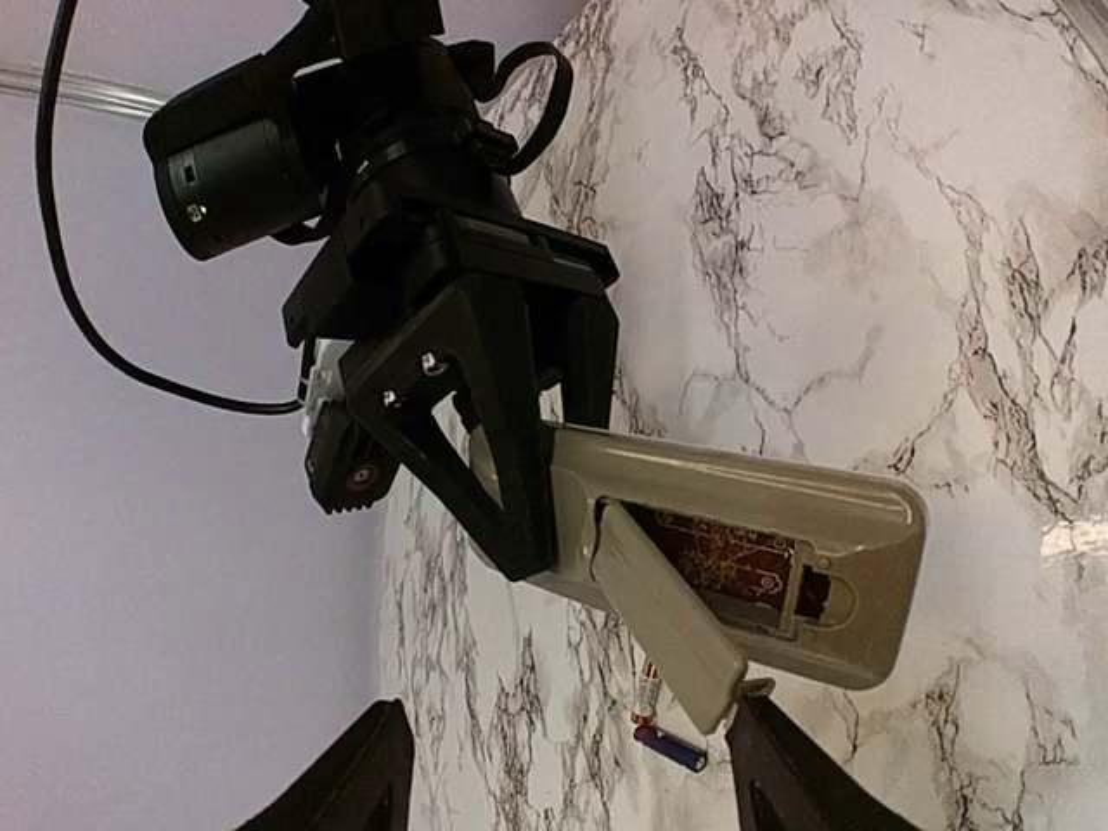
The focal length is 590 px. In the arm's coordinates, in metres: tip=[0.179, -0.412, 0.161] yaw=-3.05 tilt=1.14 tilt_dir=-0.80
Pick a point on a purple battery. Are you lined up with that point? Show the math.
Purple battery: at (689, 757)
Going straight down, the gripper lands at: (906, 658)
Offset right in the picture ≈ -0.105 m
Offset up in the picture ≈ -0.041 m
Picture right, in the arm's axes = (cos(yaw), sin(yaw)) = (cos(-3.05), sin(-3.05)) = (-0.996, -0.091)
Picture up, in the arm's axes = (-sin(yaw), cos(yaw)) = (0.091, -0.996)
Move = offset right × picture right + offset up × picture up = -0.105 × (-0.996, -0.091) + (-0.041) × (0.091, -0.996) = (0.101, 0.050) m
Goal = tip + move = (0.179, -0.412) + (0.101, 0.050) = (0.280, -0.362) m
Distance to move = √(0.101² + 0.050²) = 0.113 m
Lined up (within 0.02 m)? 0.113 ≥ 0.02, so no
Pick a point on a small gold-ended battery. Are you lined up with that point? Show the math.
Small gold-ended battery: at (644, 705)
Going straight down, the gripper lands at: (906, 658)
Offset right in the picture ≈ -0.140 m
Offset up in the picture ≈ -0.017 m
Picture right, in the arm's axes = (cos(yaw), sin(yaw)) = (cos(-3.05), sin(-3.05)) = (-0.996, -0.091)
Picture up, in the arm's axes = (-sin(yaw), cos(yaw)) = (0.091, -0.996)
Move = offset right × picture right + offset up × picture up = -0.140 × (-0.996, -0.091) + (-0.017) × (0.091, -0.996) = (0.138, 0.030) m
Goal = tip + move = (0.179, -0.412) + (0.138, 0.030) = (0.317, -0.382) m
Distance to move = √(0.138² + 0.030²) = 0.141 m
Lined up (within 0.02 m)? 0.141 ≥ 0.02, so no
